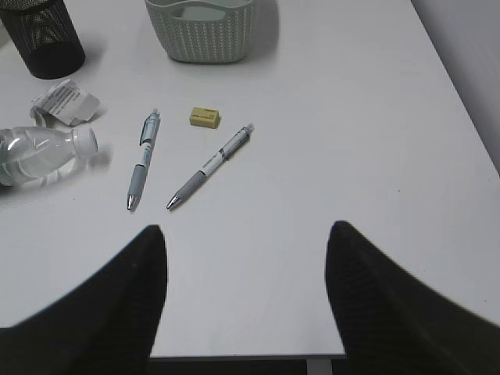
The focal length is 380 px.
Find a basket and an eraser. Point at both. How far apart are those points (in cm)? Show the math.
Basket: pixel (212, 31), depth ≈ 48.9 cm
Eraser: pixel (204, 117), depth ≈ 46.2 cm
Difference in the image plane ≈ 11.3 cm
Depth difference = 48.9 - 46.2 = 2.7 cm
Total distance = √(difference in the image plane² + depth difference²) = √(11.3² + 2.7²) = 11.6 cm
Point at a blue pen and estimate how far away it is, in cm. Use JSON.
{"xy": [151, 124], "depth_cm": 45.8}
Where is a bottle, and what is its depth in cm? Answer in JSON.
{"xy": [33, 151], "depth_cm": 38.9}
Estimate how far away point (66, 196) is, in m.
0.405
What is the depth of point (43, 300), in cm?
33.8
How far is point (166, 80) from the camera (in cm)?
51.9
